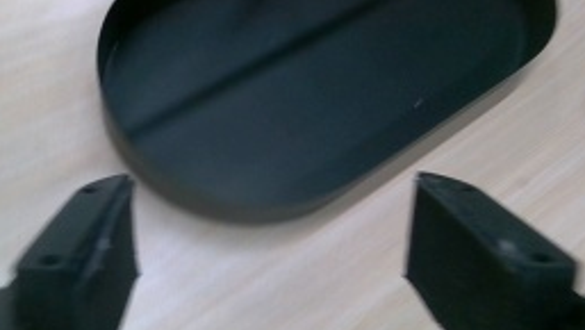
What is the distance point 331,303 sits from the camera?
0.770 feet

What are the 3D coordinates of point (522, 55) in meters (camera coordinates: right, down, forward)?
(0.144, -0.069, 0.337)

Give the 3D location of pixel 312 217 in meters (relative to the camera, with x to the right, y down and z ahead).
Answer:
(0.009, 0.026, 0.251)

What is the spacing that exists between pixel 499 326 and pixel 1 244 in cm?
20.4

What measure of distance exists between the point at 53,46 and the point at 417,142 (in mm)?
201

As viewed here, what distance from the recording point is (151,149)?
9.53 inches

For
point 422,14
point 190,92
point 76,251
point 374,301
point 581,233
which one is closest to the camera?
point 76,251

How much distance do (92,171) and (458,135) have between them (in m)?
0.20

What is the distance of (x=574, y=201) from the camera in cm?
30.1

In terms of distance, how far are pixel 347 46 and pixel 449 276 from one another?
0.758 feet

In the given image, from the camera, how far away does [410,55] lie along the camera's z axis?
315 millimetres

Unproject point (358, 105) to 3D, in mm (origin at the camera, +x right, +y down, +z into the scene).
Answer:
(36, -33, 288)

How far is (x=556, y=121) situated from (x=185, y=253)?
24.1 centimetres

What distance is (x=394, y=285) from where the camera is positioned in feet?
0.81

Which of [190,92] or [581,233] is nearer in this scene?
[190,92]

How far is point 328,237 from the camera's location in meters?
0.25

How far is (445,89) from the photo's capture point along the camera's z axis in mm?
310

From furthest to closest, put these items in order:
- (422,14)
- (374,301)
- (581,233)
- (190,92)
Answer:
(422,14) → (581,233) → (190,92) → (374,301)

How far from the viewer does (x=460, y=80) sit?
1.038ft

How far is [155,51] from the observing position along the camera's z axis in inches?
10.52

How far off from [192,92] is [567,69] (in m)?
0.25

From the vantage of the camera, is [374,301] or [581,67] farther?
[581,67]
